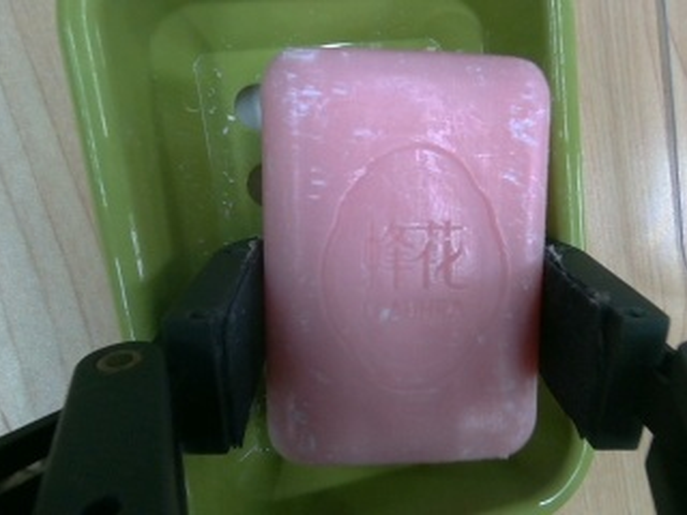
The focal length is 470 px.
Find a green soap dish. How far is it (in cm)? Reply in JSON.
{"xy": [166, 56], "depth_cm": 8.9}
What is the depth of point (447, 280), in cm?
7.0
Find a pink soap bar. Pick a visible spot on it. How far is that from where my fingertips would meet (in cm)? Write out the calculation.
Where the fingertips would meet: pixel (405, 284), depth ~ 11.2 cm
Pink soap bar: pixel (404, 134), depth ~ 6.7 cm
Ahead = object depth - fingertip depth = 6.7 - 11.2 = -4.5 cm
Right of the fingertips ~ -0.4 cm
Down from the fingertips ~ -2.4 cm
Straight-line distance = sqrt(ahead**2 + right**2 + down**2) = sqrt((-4.5)**2 + (-0.4)**2 + (-2.4)**2) = 5.1 cm
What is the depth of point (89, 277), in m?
0.11
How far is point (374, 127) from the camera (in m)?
0.07
